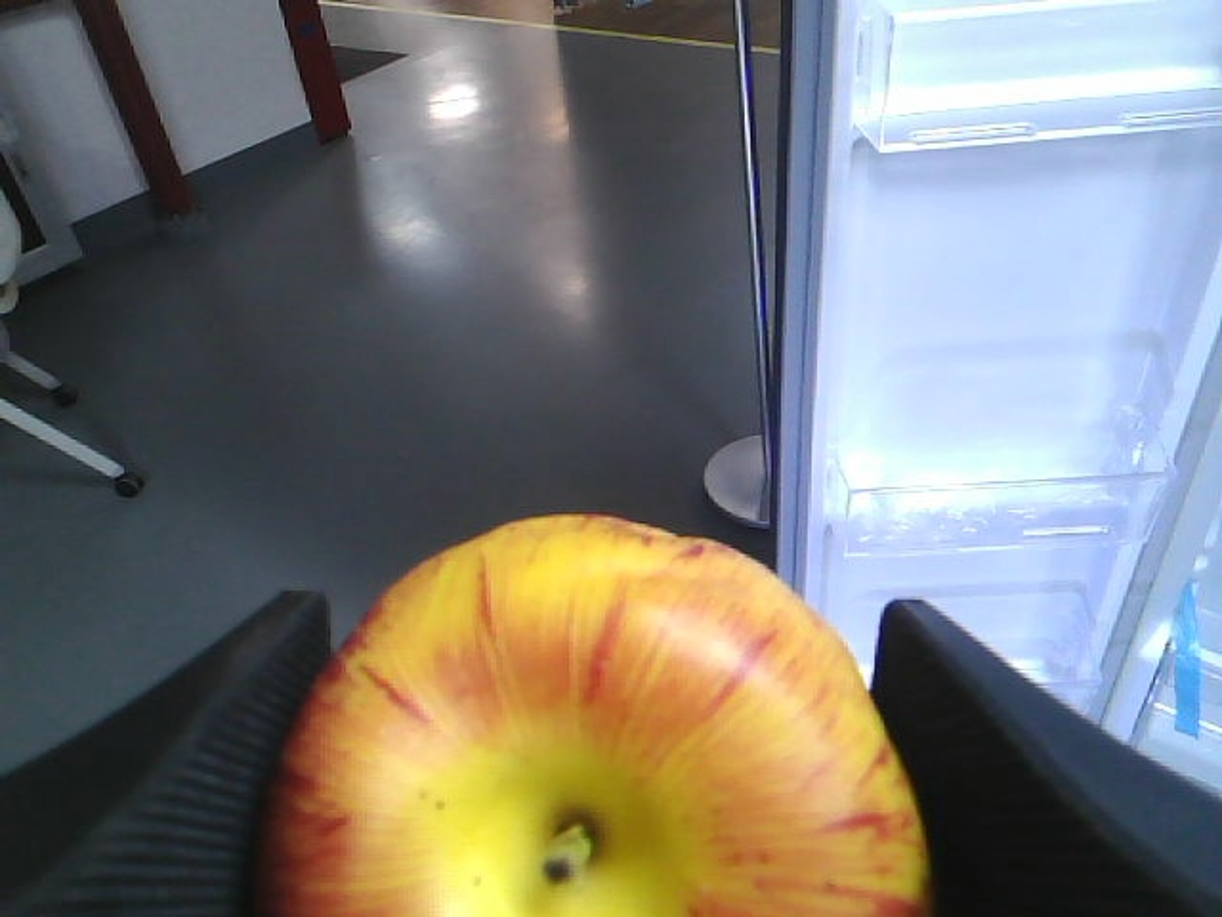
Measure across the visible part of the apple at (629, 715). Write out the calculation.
Physical size ≈ 5.6 cm
Edge pixels: (298, 715), (877, 715)
Size in pixels = 877 - 298 = 579 px
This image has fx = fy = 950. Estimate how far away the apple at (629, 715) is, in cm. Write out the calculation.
Depth = focal length * physical size / size in pixels = 950 * 5.6 / 579 = 9.2 cm
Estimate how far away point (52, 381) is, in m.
2.405
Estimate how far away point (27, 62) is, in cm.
271.3
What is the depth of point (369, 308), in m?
2.712
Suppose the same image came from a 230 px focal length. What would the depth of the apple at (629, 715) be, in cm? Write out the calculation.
Depth = focal length * physical size / size in pixels = 230 * 5.6 / 579 = 2.2 cm
